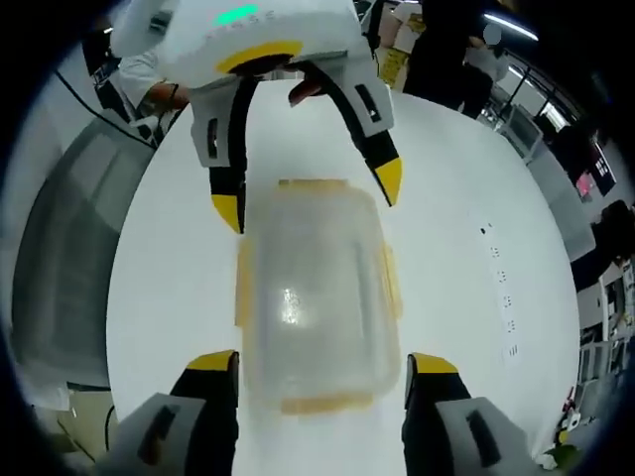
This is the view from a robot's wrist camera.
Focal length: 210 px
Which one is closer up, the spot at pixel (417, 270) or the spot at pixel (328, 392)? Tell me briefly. The closer one is the spot at pixel (328, 392).
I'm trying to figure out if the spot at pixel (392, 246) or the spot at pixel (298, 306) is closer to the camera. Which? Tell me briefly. The spot at pixel (298, 306), I think.
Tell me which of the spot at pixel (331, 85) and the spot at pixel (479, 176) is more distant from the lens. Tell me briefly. The more distant is the spot at pixel (479, 176).
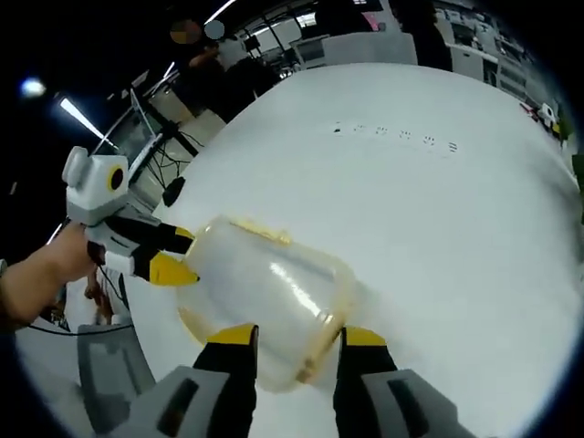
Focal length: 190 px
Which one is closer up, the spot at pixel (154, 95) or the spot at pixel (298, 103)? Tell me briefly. The closer one is the spot at pixel (298, 103).
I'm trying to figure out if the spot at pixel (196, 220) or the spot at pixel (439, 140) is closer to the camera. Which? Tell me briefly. The spot at pixel (439, 140), I think.
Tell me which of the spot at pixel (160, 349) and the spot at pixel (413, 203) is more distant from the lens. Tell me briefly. The more distant is the spot at pixel (160, 349).
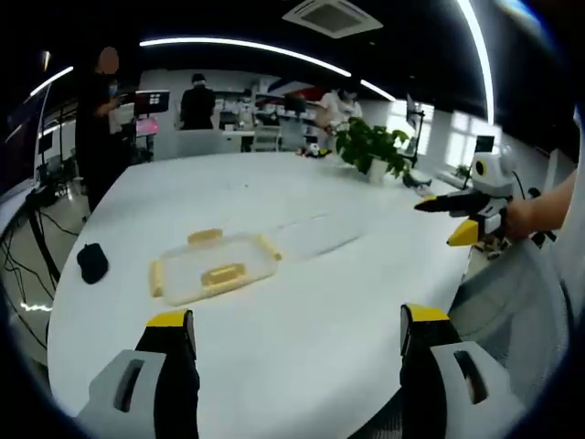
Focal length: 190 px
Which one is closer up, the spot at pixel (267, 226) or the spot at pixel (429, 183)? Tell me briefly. The closer one is the spot at pixel (267, 226).
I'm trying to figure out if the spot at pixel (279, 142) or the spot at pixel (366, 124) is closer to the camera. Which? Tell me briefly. The spot at pixel (366, 124), I think.
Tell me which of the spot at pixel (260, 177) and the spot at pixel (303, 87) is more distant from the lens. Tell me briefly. The more distant is the spot at pixel (303, 87).
